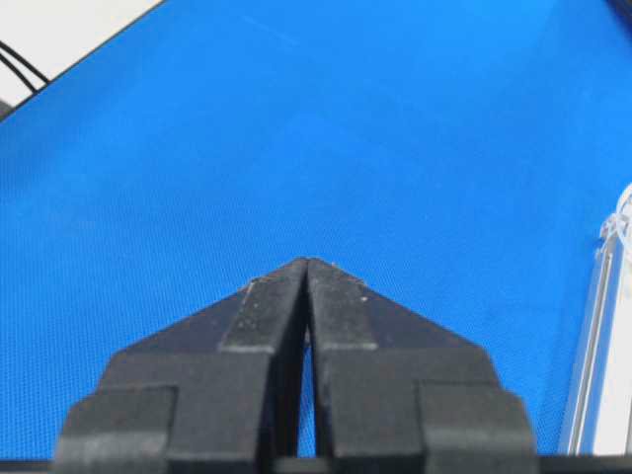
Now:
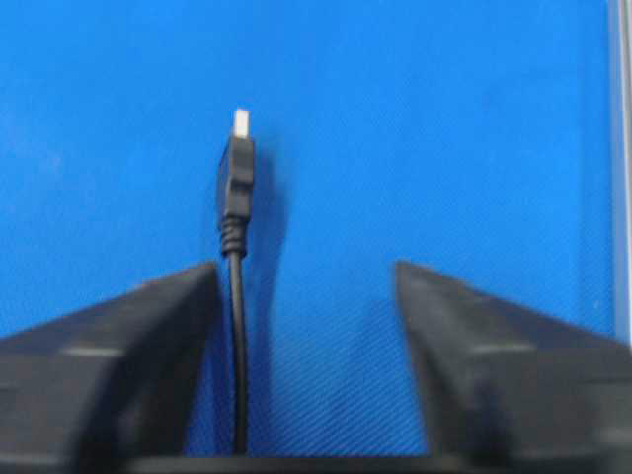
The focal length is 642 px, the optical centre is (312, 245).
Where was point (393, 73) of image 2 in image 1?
[421, 281]
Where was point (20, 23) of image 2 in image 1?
[154, 168]
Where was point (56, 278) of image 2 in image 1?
hidden
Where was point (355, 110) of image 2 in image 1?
hidden
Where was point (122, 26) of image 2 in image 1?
[229, 191]
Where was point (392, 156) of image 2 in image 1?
hidden
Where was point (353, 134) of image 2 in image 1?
hidden
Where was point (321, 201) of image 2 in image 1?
hidden
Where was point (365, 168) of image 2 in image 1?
hidden
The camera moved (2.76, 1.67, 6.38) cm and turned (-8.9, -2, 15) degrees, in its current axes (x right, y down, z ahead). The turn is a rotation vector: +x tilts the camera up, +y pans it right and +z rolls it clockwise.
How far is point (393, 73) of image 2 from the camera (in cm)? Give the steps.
Same point in image 1: (421, 281)
Lens distortion: small
Corrected for the turn = (421, 281) rotated by (8.9, 2, -15) degrees = (437, 149)
Disparity in y = 149 - 73 = 76 px
Pixels from centre = 149 - 245 = -96 px
Depth = (focal length * move down - pixels from centre * move ahead) / disparity = (642 * 1.67 - (-96) * 6.38) / 76 = (1072.14 - (-612.48)) / 76 = 1684.62 / 76 = 22.2 cm
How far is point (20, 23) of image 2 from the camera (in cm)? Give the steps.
Same point in image 1: (154, 168)
Lens distortion: small
Corrected for the turn = (154, 168) rotated by (8.9, 2, -15) degrees = (146, 108)
Disparity in x = 146 - 20 = 126 px
Pixels from centre = 146 - 312 = -166 px
Depth = (focal length * move right - pixels from centre * move ahead) / disparity = (642 * 2.76 - (-166) * 6.38) / 126 = (1771.92 - (-1059.08)) / 126 = 2831 / 126 = 22.5 cm
